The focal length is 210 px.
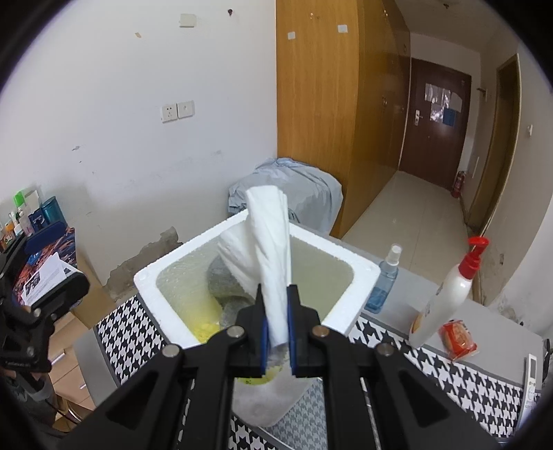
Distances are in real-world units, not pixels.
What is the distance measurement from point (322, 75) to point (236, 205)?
3.187ft

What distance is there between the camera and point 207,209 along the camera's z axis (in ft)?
4.109

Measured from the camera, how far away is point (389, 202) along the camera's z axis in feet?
7.111

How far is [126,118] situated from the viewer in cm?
64.7

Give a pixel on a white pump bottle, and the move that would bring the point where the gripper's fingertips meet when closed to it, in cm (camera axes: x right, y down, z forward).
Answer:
(449, 298), offset (21.3, 4.1, 5.9)

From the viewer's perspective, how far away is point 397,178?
2.804 meters

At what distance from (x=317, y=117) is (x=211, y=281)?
4.233 feet

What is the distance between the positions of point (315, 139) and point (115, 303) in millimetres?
1609

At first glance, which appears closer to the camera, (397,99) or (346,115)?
(346,115)

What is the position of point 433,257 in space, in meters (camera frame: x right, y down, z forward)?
(1.350, 0.187, 1.458)

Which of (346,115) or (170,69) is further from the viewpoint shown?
(346,115)

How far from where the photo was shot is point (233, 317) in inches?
8.82

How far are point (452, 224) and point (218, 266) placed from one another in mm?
2674

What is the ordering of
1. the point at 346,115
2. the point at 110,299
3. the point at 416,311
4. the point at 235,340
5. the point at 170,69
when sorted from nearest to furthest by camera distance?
the point at 235,340 → the point at 416,311 → the point at 170,69 → the point at 110,299 → the point at 346,115

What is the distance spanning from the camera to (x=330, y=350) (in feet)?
0.210

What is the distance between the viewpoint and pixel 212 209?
4.207 ft

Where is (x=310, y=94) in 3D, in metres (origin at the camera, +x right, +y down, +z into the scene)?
(0.212, -0.896, 1.117)

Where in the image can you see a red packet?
(458, 336)

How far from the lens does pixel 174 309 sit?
0.665ft

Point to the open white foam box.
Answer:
(162, 301)

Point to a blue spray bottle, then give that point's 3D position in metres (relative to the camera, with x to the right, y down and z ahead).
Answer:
(384, 287), at (0.164, 0.080, 0.288)

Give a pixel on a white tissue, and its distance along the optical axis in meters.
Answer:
(268, 249), 0.119 meters
